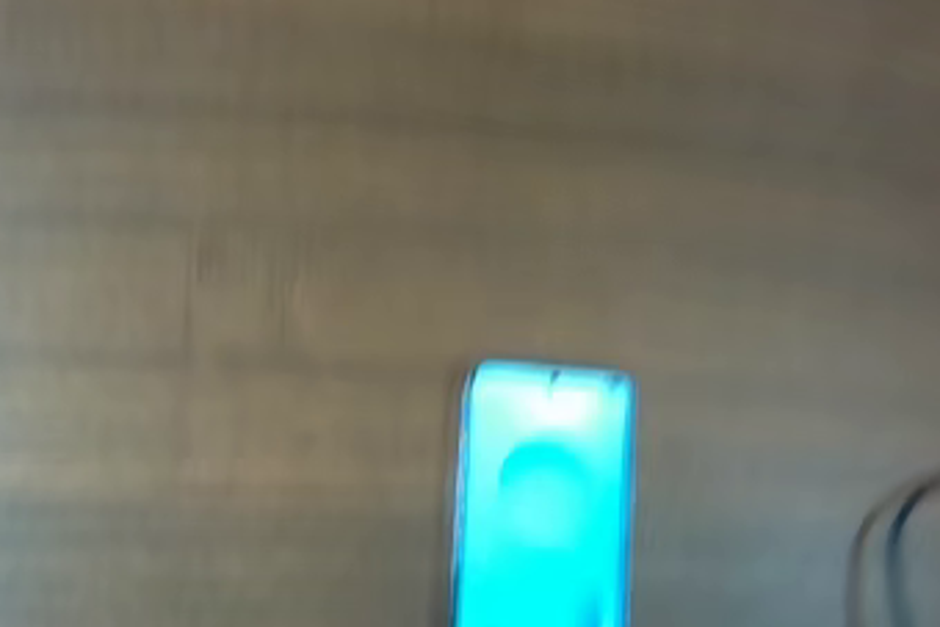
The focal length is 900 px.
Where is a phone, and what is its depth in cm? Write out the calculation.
Pixel: (548, 435)
Opposite edges: (455, 553), (629, 558)
Span in pixels = sqrt((629 - 455)^2 + (558 - 553)^2) = 174 px
True span: about 7.2 cm
Distance = focal length * true span / span in pixels = 900 * 7.2 / 174 = 37.2 cm
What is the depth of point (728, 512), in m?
0.38
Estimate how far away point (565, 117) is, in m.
0.38
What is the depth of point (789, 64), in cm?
40.3
